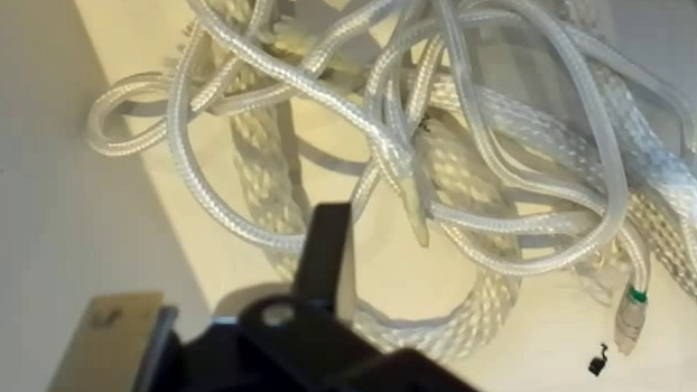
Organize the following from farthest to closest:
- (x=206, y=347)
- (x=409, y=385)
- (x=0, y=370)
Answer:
(x=0, y=370) > (x=206, y=347) > (x=409, y=385)

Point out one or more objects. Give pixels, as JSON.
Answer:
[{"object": "green band", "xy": [635, 297]}]

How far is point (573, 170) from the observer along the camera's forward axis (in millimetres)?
297

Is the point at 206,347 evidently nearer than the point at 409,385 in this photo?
No

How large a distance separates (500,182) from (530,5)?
70 mm

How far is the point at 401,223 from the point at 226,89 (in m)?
0.09

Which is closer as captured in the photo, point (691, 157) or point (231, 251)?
point (691, 157)

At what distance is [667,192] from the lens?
28.3 centimetres

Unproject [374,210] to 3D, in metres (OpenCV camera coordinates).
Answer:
(0.011, 0.006, 0.336)

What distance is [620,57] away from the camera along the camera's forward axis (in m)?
0.28

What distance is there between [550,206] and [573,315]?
5.3 cm

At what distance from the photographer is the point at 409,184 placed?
0.31 meters

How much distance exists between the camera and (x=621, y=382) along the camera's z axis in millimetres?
343

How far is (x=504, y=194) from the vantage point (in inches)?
12.25

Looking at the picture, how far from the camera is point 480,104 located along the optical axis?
0.29 meters

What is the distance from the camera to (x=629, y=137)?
28.4 cm

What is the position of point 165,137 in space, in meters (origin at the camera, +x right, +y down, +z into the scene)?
(-0.073, -0.024, 0.342)

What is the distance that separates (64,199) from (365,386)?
0.24m
